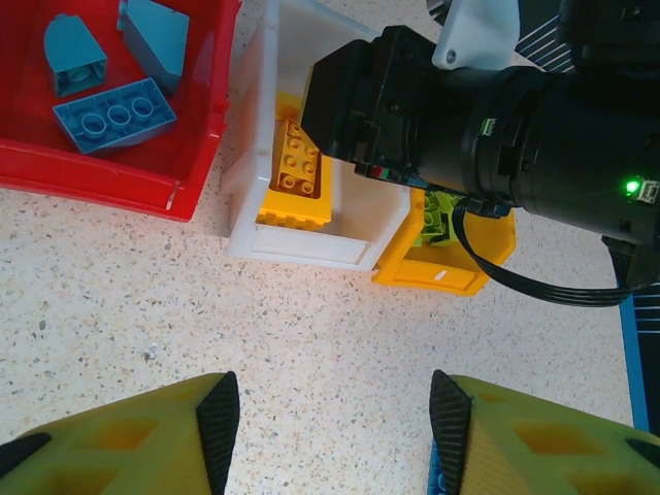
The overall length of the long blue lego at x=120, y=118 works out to 6.2 centimeters.
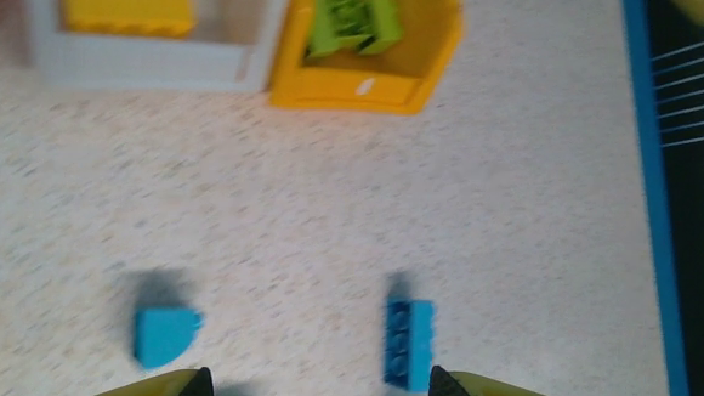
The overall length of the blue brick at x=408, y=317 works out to 6.1 centimeters.
